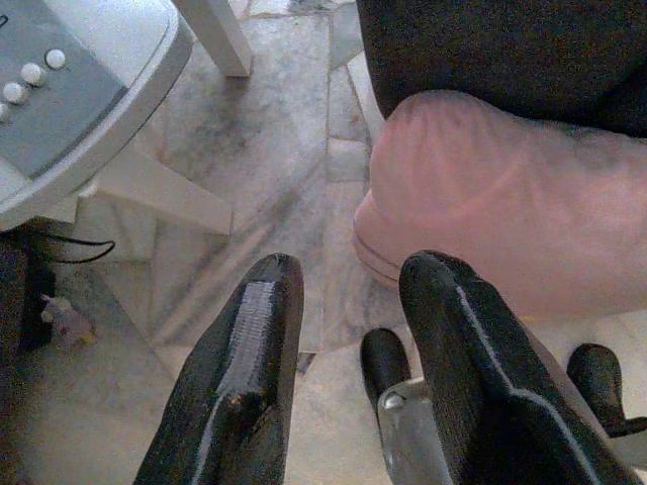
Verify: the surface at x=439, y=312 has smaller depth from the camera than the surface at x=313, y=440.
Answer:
yes
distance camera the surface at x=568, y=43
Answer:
268 mm
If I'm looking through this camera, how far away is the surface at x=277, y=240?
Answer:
670 mm
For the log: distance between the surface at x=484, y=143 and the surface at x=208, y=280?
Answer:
497 mm
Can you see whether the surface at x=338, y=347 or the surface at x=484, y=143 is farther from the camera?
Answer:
the surface at x=338, y=347
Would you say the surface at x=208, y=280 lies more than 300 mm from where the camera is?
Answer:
yes
